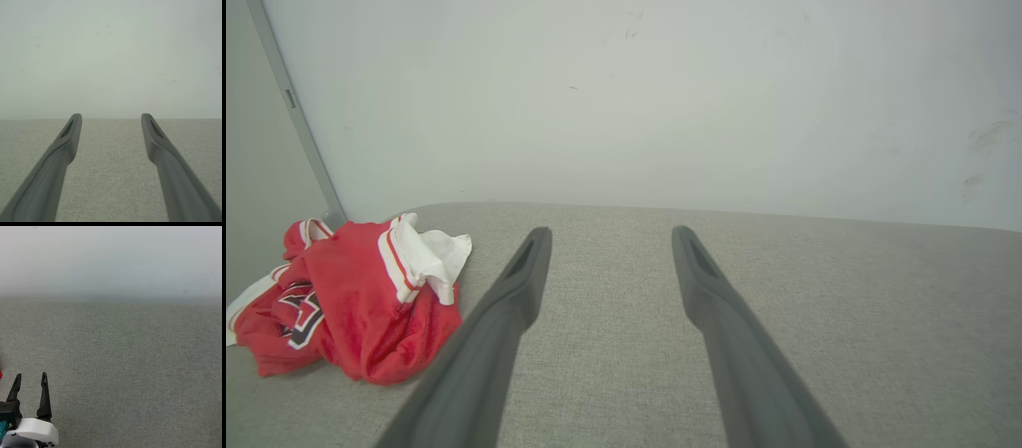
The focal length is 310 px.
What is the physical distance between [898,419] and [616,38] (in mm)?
608

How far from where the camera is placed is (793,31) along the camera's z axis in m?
0.516

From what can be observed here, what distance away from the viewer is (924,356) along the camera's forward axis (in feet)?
0.765

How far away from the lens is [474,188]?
703 millimetres

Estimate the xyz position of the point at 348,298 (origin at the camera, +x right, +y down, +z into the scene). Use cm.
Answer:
(-21.2, 6.7, 22.8)

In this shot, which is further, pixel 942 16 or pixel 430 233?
pixel 942 16

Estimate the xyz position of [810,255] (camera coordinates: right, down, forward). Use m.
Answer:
(0.227, 0.050, 0.359)

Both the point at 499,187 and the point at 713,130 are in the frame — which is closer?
the point at 713,130

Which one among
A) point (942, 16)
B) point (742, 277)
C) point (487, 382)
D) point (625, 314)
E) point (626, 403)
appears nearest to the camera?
point (487, 382)

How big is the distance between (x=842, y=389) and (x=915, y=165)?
64.2 centimetres

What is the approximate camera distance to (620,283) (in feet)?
1.007

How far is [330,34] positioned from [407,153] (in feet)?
0.865

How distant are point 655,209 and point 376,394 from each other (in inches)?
14.97

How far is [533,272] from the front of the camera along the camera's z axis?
8.3cm

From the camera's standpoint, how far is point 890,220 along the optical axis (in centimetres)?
66.6

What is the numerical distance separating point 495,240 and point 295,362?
0.209m

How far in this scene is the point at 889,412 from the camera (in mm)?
197

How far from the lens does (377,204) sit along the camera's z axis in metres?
0.742

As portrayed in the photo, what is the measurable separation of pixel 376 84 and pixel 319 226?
0.393m

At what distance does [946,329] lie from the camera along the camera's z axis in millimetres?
257

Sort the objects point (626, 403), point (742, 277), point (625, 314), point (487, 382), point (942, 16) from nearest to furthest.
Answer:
point (487, 382) < point (626, 403) < point (625, 314) < point (742, 277) < point (942, 16)

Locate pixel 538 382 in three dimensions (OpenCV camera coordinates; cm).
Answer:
(-5.9, 12.2, 21.7)

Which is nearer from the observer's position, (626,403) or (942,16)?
(626,403)
